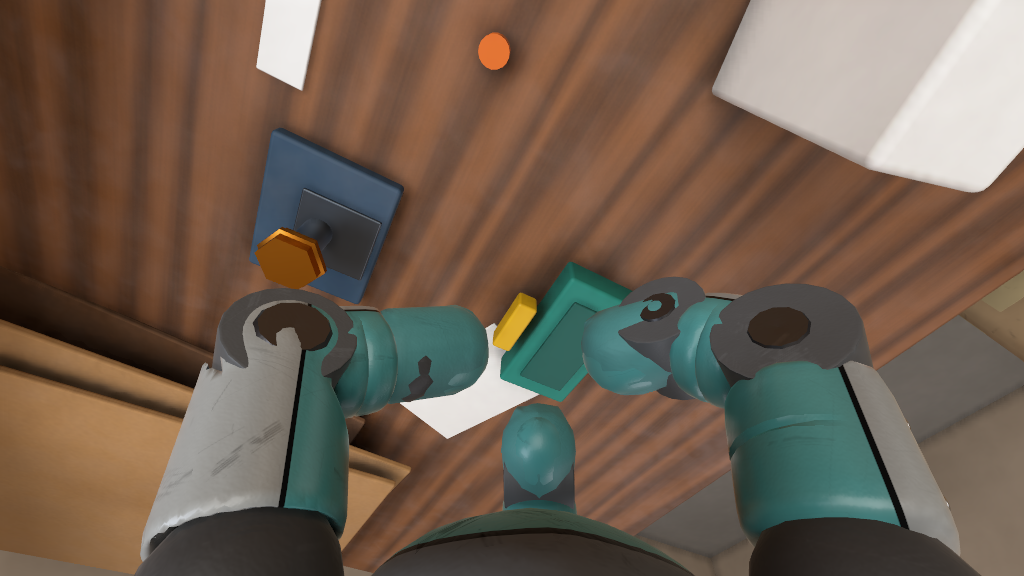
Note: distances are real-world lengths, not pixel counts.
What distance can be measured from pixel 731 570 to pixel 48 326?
9.158ft

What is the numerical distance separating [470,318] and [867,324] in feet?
1.662

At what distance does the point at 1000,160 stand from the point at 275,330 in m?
0.257

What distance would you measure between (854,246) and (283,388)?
47.9 cm

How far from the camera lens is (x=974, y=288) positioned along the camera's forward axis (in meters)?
0.404

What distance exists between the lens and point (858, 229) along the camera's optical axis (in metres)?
0.374

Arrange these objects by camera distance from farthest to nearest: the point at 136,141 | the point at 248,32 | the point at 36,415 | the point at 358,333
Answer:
1. the point at 36,415
2. the point at 136,141
3. the point at 248,32
4. the point at 358,333

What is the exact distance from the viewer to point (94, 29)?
0.305 metres

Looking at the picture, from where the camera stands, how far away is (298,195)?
0.357 m

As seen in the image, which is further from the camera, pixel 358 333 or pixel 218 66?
pixel 218 66

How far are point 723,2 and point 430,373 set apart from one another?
33.1 centimetres

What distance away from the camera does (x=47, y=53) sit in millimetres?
315

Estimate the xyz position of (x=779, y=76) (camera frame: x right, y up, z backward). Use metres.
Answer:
(0.151, 0.119, -0.233)

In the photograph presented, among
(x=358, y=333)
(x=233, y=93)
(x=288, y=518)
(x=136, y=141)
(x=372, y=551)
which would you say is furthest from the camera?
(x=372, y=551)

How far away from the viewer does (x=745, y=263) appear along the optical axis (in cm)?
39.7

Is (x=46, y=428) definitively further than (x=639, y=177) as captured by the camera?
Yes

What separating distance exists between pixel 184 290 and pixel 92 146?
15.0cm

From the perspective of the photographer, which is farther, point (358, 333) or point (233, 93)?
point (233, 93)

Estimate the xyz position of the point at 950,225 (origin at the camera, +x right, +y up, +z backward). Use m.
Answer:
(0.391, 0.056, -0.368)

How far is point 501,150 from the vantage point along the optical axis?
1.131 feet

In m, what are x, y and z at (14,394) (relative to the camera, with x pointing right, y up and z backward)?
(-0.489, -0.105, -0.406)

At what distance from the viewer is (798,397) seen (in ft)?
0.199

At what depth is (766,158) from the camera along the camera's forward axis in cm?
34.1
